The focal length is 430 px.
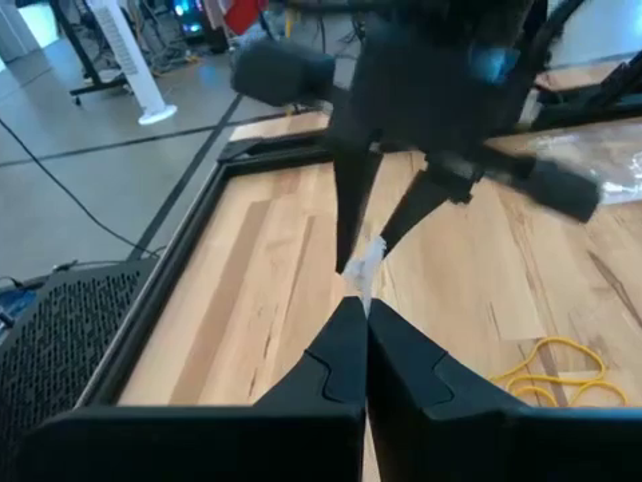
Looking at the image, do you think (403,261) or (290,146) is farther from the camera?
(290,146)

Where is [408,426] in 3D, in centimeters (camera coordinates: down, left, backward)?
(2.9, -1.4, -6.6)

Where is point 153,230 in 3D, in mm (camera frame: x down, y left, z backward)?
(-46, 776, -2011)

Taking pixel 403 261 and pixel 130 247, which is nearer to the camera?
pixel 403 261

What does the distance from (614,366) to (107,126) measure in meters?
3.674

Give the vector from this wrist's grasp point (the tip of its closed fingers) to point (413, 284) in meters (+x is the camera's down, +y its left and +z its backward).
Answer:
(0.020, -0.075, -0.293)

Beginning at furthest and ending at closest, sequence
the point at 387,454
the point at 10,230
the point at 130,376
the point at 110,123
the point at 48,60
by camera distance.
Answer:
the point at 48,60
the point at 110,123
the point at 10,230
the point at 130,376
the point at 387,454

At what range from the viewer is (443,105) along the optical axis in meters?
0.191

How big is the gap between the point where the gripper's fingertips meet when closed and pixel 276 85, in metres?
0.148

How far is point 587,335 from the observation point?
0.321 m

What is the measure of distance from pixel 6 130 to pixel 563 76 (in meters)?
4.534

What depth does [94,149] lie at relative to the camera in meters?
3.031

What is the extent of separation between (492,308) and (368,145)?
219 millimetres

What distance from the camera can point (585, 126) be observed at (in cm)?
53.4

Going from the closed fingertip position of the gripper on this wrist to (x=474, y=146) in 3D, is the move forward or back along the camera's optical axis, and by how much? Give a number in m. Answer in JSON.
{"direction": "forward", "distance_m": 0.094}

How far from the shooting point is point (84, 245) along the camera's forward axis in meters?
2.045

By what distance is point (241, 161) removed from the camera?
64.5 centimetres

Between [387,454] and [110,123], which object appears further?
[110,123]

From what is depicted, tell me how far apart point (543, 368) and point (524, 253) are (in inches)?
4.85

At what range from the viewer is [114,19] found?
2.814 metres

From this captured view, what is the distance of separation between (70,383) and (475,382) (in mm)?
692

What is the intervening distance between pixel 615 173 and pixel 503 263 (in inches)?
7.16

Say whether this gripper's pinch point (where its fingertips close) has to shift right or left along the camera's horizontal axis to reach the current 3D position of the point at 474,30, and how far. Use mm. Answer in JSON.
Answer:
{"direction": "right", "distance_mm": 53}

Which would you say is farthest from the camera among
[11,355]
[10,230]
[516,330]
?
[10,230]

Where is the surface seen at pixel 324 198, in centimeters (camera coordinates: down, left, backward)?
(-5.3, -0.4, -54.8)

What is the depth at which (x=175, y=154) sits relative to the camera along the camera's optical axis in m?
2.623

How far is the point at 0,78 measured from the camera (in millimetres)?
4629
